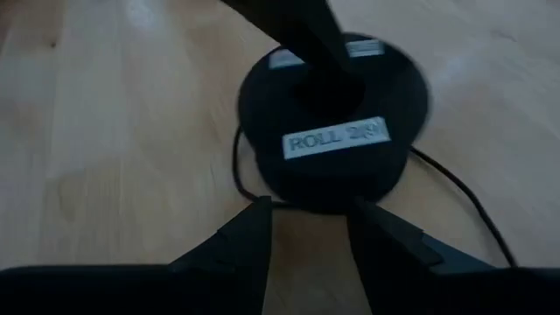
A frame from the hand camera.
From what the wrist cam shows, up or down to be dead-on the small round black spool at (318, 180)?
up
